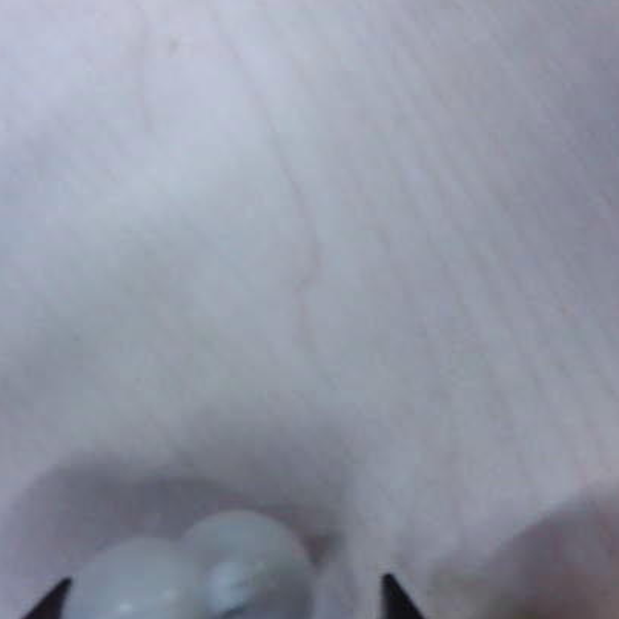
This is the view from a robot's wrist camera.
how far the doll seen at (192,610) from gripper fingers 9 mm.
